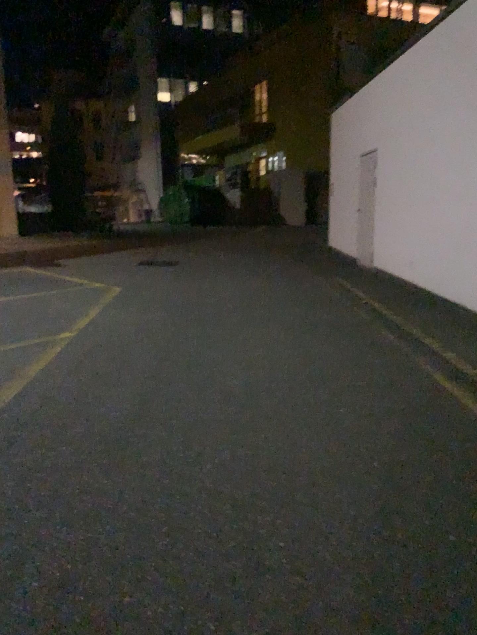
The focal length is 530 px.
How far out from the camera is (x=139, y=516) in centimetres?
239

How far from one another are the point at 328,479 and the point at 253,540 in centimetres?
65

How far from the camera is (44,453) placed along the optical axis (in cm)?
296

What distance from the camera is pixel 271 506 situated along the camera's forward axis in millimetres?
2482

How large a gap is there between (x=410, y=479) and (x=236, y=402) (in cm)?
135

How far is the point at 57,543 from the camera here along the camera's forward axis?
7.23 feet

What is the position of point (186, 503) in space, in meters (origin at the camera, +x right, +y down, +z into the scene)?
(-0.24, 0.91, 2.49)

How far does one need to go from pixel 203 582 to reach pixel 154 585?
18 cm

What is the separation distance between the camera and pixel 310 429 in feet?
10.9

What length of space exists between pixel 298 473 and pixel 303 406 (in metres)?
0.90

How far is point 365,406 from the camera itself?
3656mm

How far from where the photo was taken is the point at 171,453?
2.97 metres

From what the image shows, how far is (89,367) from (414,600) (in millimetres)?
3185

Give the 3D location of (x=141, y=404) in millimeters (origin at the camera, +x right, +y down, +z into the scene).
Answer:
(-663, 650, 3674)

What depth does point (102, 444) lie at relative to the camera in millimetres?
3078

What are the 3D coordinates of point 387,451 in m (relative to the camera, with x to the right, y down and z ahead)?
(0.86, 0.81, 3.03)

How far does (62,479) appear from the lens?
8.88 ft

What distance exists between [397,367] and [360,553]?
2512 millimetres
